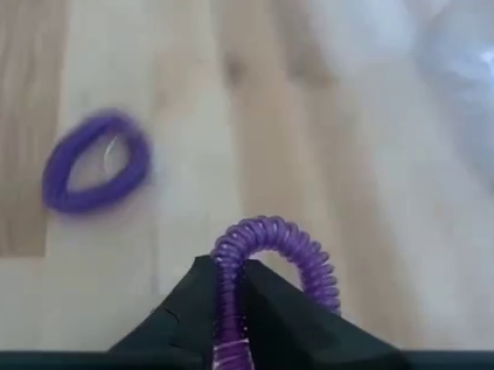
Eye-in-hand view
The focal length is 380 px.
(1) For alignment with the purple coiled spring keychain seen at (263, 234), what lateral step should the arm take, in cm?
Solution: Right 0.9 centimetres
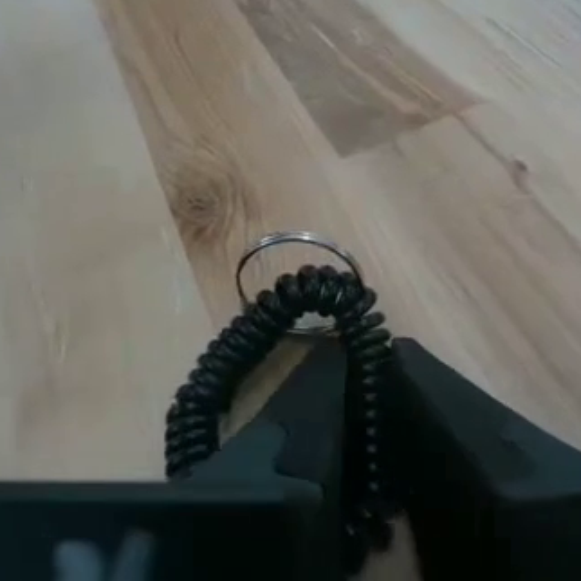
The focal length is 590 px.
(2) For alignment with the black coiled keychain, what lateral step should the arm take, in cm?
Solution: Left 0.9 centimetres
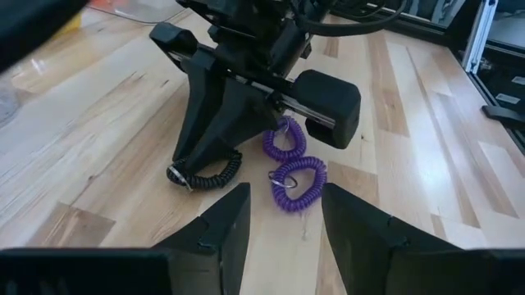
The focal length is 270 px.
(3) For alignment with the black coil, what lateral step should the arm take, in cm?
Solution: Left 5.7 centimetres
